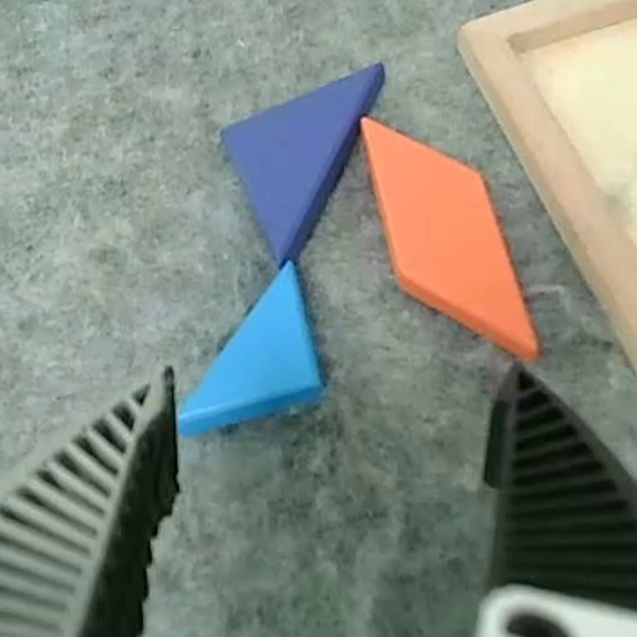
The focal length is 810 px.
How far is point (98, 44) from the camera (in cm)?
25.2
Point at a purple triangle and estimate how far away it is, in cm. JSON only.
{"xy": [303, 149], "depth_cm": 21.1}
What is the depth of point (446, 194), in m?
0.197
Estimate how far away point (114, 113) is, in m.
0.237
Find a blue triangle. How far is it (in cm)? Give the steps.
Location: (257, 357)
Edges: (227, 342), (305, 401)
Apparent size = √((305 − 227)² + (401 − 342)²) = 98 px
Physical size ≈ 2.2 cm
Distance = focal length × physical size ÷ apparent size = 810 × 2.2 ÷ 98 = 18.2 cm
